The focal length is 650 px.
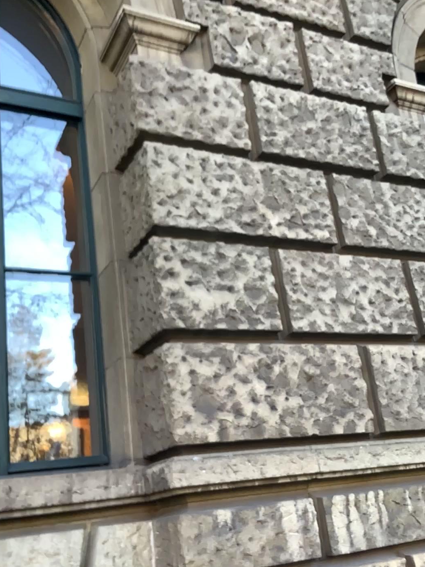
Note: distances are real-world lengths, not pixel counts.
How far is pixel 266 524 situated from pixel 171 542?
1.32 ft

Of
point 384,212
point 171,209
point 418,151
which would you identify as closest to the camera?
point 171,209

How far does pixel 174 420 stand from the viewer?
9.04 feet

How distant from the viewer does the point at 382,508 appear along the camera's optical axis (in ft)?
9.94

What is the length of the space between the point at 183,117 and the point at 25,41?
1.44 meters

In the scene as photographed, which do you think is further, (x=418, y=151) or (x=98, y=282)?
(x=418, y=151)

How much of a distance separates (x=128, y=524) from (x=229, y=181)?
5.54 ft

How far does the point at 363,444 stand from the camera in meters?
3.11

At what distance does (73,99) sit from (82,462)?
7.34ft

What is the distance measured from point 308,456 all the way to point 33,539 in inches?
47.5

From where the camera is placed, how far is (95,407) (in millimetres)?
3258

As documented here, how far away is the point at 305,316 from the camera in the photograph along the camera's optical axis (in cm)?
323

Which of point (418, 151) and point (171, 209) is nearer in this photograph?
point (171, 209)

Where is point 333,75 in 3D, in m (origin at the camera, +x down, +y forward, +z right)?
(-1.27, 4.01, 0.74)

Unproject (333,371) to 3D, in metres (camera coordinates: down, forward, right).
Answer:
(0.43, 3.17, 0.59)

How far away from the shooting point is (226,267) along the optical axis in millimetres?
3120

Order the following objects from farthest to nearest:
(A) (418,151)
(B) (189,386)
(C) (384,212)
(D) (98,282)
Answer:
(A) (418,151), (C) (384,212), (D) (98,282), (B) (189,386)

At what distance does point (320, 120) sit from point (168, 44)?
38.2 inches

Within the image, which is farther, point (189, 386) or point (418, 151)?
point (418, 151)

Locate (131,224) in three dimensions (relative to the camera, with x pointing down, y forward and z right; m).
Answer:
(-0.27, 3.05, -0.37)

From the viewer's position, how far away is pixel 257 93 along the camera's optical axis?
3.67 metres

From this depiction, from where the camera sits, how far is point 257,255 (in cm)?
324

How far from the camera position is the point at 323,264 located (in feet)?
11.2
